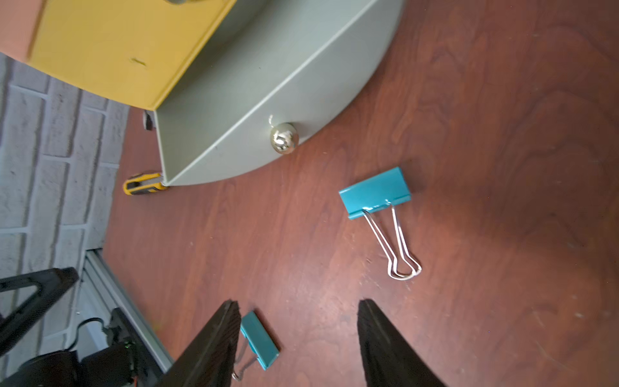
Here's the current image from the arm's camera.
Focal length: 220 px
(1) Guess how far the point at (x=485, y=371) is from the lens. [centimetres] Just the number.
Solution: 14.6
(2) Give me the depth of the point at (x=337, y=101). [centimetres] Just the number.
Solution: 16.7
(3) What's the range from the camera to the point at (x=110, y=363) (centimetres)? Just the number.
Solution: 33.7
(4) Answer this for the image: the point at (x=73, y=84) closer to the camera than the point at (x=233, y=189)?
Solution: yes
